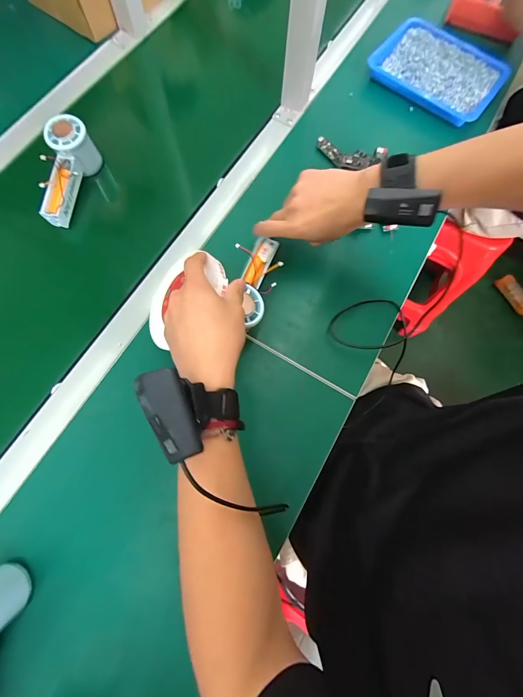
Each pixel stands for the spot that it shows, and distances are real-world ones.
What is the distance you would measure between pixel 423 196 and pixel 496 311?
134.2 centimetres

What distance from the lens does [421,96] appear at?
0.519 metres

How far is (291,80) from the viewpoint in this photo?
524mm

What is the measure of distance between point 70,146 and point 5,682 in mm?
639

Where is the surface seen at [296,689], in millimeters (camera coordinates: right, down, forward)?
(23, 224, 194)

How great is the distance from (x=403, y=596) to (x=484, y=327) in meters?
1.431

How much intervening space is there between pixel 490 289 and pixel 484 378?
427mm

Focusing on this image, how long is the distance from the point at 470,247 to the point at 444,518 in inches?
30.96

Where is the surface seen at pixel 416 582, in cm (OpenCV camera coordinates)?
(11.4, 17.2, 21.8)

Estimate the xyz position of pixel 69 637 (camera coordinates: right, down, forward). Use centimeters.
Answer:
(-20.9, 31.5, 32.2)

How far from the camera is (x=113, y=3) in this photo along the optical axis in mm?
513

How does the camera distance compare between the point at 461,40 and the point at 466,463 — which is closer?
the point at 466,463

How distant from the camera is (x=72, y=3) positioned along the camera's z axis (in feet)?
1.622

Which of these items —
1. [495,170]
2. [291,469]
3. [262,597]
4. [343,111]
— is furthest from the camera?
[343,111]

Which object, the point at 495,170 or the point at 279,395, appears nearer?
the point at 495,170

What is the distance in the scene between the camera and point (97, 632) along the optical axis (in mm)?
326

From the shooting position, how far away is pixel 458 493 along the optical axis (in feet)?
0.746

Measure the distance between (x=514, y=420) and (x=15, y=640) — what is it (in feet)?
1.699

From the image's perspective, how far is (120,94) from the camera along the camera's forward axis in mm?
772

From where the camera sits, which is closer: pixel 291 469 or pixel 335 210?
pixel 335 210

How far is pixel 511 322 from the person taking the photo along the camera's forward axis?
4.163 ft

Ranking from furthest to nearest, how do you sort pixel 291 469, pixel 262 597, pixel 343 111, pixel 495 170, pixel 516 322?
pixel 516 322, pixel 343 111, pixel 291 469, pixel 495 170, pixel 262 597

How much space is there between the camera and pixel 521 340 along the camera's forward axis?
4.062 ft
